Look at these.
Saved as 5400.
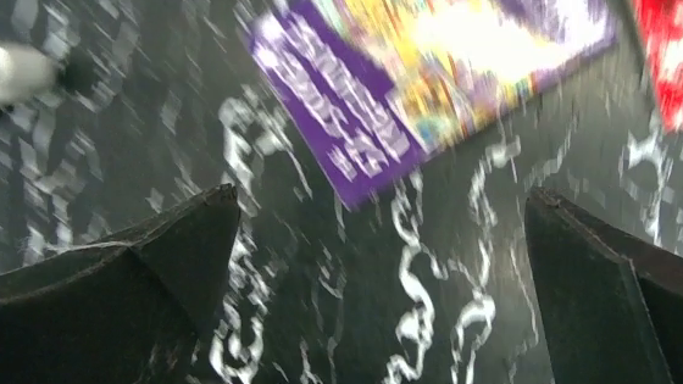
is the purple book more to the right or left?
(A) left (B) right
B
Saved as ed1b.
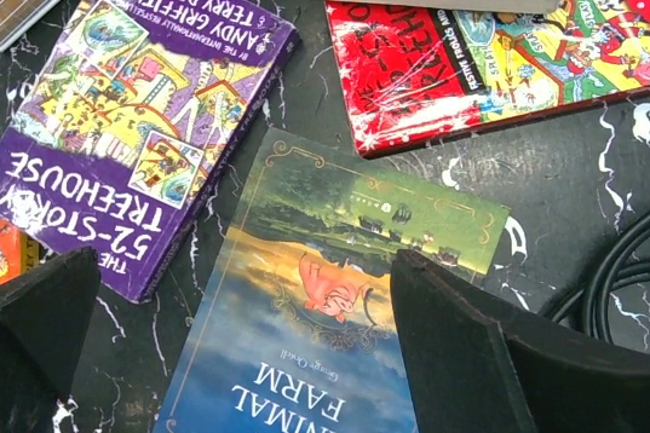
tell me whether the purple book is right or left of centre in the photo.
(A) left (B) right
A
